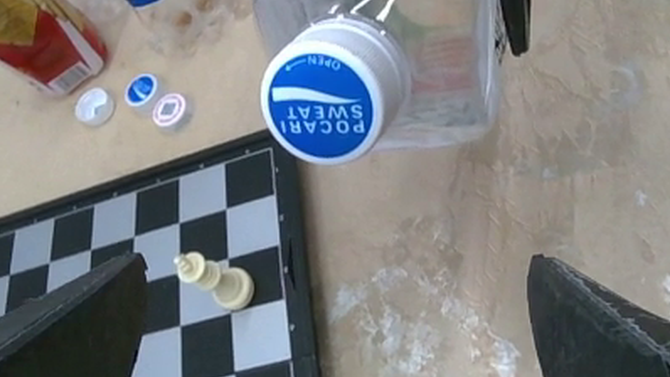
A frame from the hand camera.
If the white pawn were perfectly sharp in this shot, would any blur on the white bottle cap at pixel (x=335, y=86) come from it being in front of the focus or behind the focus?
in front of the focus
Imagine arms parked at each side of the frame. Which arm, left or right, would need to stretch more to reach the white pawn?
right
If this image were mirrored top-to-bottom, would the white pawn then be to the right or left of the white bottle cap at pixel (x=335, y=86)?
left
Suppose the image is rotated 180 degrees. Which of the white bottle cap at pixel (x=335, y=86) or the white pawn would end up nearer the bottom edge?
the white bottle cap
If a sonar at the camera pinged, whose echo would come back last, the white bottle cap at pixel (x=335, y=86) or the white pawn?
the white pawn
